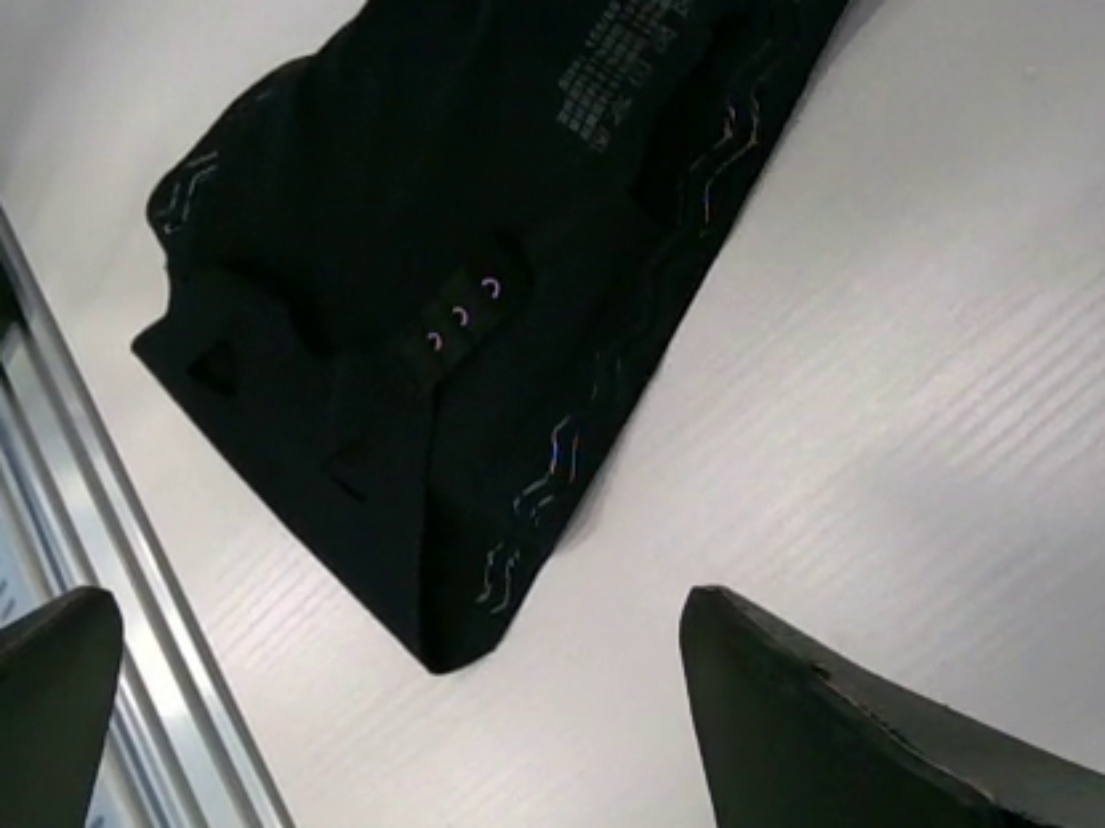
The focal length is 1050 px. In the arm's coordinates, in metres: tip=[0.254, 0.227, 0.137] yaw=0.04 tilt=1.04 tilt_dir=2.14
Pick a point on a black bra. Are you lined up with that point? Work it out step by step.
Black bra: pixel (443, 240)
Going straight down, the gripper lands at: (753, 544)
Error right in the image ≈ -0.074 m
Error up in the image ≈ 0.076 m
Image right, in the arm's axes = (cos(yaw), sin(yaw)) = (cos(0.04), sin(0.04)) = (0.999, 0.040)
Image up, in the arm's axes = (-sin(yaw), cos(yaw)) = (-0.040, 0.999)
Move = error right × image right + error up × image up = -0.074 × (0.999, 0.040) + 0.076 × (-0.040, 0.999) = (-0.077, 0.073) m
Goal = tip + move = (0.254, 0.227) + (-0.077, 0.073) = (0.177, 0.300) m
Distance to move = √((-0.077)² + 0.073²) = 0.106 m
Lined up (within 0.02 m)? 0.106 ≥ 0.02, so no
